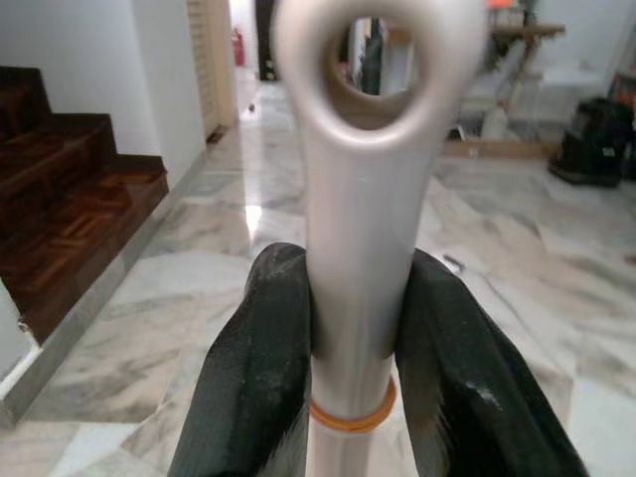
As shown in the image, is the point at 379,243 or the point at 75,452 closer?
the point at 379,243

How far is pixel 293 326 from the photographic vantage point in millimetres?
66

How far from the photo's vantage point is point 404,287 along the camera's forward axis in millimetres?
80

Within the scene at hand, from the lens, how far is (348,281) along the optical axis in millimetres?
73

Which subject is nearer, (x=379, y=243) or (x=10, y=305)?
(x=379, y=243)

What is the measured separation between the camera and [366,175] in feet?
0.200

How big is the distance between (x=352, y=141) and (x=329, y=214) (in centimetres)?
1.3

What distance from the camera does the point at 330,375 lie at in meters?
0.090

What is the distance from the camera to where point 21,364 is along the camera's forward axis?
0.898m

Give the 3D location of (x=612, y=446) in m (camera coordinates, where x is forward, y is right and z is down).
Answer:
(0.859, 0.608, 0.443)

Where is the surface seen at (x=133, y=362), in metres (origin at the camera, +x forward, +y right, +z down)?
(1.027, -0.486, 0.319)

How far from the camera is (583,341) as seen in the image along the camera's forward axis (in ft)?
3.672

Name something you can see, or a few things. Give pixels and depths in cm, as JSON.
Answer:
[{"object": "pale broom handle", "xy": [358, 200], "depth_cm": 6.3}]

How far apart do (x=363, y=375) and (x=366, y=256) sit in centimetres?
3.4

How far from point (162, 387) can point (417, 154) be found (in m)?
1.062

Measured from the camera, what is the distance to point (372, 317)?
0.078m

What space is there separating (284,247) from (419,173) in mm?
40

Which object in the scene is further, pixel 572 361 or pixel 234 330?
pixel 572 361
